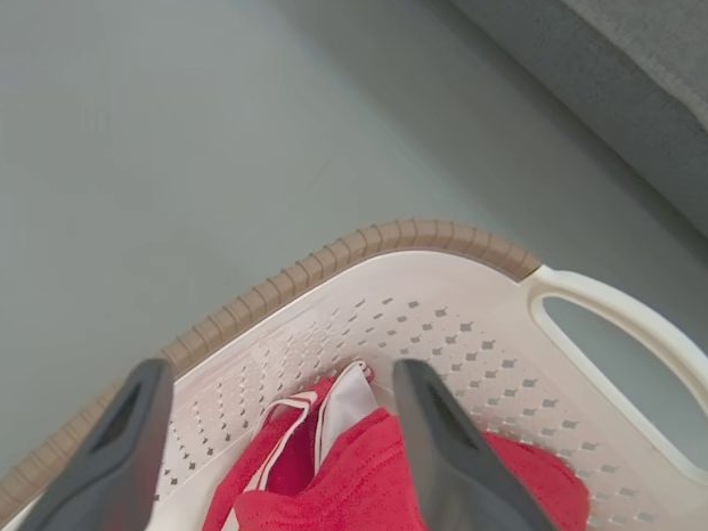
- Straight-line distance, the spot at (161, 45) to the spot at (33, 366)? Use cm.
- 28.6cm
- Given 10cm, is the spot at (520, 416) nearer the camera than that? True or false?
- False
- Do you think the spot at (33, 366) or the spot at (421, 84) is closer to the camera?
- The spot at (33, 366)
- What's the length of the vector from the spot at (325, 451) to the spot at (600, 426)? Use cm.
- 13.4cm
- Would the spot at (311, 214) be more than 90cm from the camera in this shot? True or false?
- False
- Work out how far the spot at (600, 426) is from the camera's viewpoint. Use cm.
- 25.9cm
